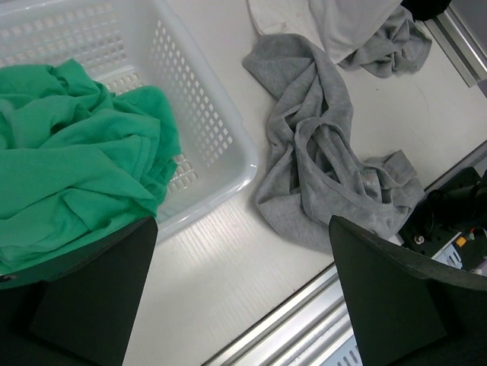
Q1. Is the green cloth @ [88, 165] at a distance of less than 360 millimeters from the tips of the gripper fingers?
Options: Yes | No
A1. Yes

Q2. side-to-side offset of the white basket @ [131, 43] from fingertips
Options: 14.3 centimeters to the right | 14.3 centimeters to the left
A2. 14.3 centimeters to the left

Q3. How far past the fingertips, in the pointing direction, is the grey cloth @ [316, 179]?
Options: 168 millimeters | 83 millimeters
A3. 168 millimeters

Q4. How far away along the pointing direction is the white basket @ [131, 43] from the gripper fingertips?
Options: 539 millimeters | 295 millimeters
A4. 295 millimeters

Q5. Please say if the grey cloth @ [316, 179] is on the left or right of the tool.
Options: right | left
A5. right

